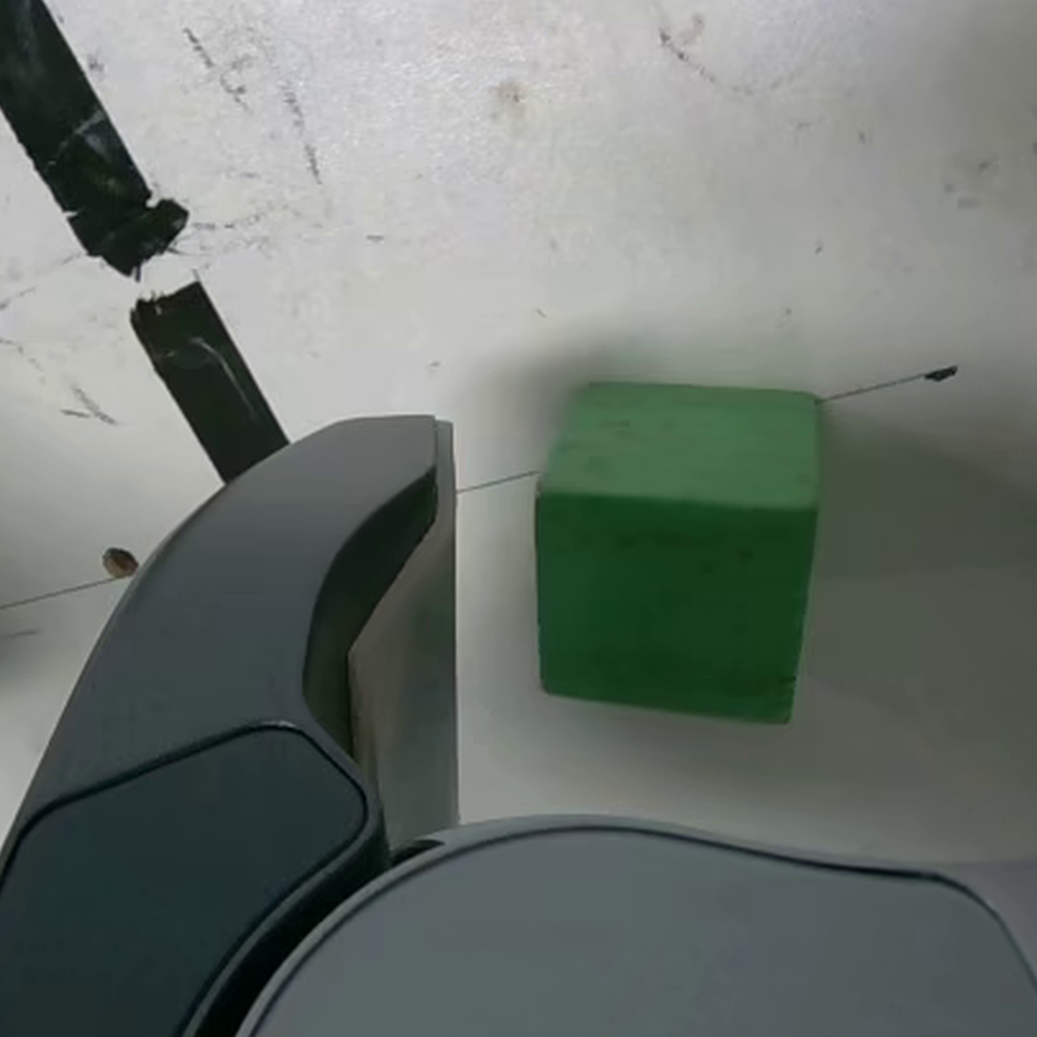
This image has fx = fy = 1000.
* **est. length of the green cube:** 5.2 centimetres
